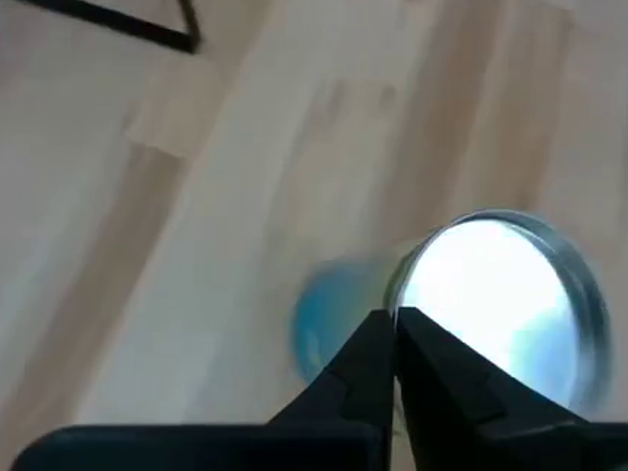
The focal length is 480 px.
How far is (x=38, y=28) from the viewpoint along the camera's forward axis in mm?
269

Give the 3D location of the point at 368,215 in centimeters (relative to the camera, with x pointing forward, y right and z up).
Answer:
(23.7, 2.8, 1.0)

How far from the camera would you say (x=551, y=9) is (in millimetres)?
283

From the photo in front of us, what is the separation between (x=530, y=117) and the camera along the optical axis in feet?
0.85

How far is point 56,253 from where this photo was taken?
0.747ft

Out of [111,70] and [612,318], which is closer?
[612,318]

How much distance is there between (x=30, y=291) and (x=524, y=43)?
29.3 cm

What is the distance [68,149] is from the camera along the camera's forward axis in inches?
9.66

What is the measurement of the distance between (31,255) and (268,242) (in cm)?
10.8

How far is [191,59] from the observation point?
264 mm

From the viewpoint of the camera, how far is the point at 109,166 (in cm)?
24.3

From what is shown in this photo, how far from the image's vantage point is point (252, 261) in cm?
22.9

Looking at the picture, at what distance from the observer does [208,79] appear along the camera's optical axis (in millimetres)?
261

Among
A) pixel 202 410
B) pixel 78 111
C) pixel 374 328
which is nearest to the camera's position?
pixel 374 328

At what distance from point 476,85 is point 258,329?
179 millimetres

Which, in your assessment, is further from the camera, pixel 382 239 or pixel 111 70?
pixel 111 70

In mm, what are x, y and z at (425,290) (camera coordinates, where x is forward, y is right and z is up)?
(146, 35, -17)

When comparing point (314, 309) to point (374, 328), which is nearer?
point (374, 328)

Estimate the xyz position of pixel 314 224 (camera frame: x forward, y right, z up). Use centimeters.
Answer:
(23.5, 0.1, 0.5)

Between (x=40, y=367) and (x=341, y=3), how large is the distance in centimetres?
24.5

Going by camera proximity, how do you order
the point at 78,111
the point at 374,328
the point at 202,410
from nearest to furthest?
the point at 374,328 → the point at 202,410 → the point at 78,111

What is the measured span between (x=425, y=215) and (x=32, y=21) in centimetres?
23.6

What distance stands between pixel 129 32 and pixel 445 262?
0.22 metres
